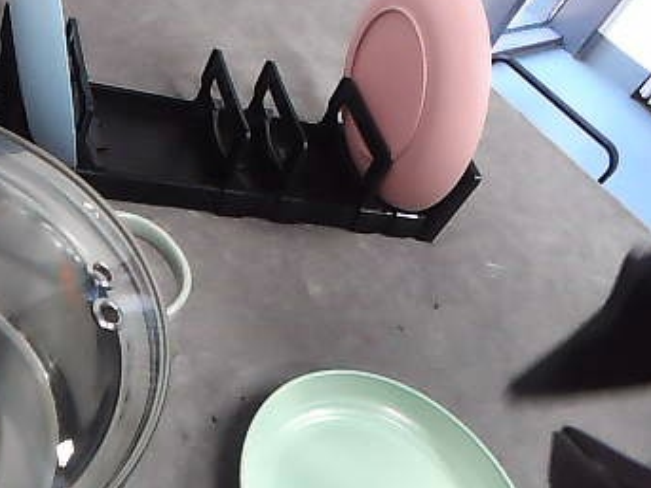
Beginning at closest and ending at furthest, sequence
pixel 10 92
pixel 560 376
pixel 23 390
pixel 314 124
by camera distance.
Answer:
pixel 560 376 → pixel 23 390 → pixel 10 92 → pixel 314 124

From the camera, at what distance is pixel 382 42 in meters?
0.71

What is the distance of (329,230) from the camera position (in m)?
0.72

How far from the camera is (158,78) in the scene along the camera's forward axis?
0.76 m

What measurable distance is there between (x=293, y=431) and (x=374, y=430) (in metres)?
0.07

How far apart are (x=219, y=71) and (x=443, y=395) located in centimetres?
30.3

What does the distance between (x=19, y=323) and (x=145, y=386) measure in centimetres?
12.0

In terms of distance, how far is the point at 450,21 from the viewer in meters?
0.63

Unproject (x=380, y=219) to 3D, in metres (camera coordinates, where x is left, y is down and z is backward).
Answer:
(-0.046, -0.021, -0.734)

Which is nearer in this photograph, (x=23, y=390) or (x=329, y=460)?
(x=23, y=390)

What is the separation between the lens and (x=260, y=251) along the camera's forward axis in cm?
66.4

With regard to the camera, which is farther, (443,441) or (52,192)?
(443,441)

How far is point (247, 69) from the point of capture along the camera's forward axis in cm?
84.0

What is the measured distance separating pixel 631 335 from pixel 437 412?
0.940ft

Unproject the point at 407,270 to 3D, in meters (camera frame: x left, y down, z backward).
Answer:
(-0.068, 0.022, -0.732)

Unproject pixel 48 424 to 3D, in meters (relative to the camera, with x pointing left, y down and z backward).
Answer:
(0.142, 0.093, -0.432)

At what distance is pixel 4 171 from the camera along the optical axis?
40.6cm

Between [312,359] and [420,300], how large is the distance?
0.14 m

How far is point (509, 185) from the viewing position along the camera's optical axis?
91.6cm

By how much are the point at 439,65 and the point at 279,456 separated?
0.30 meters

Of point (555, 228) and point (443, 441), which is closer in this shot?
point (443, 441)

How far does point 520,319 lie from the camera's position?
756 mm

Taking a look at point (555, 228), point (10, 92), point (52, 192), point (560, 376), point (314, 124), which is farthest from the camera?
point (555, 228)
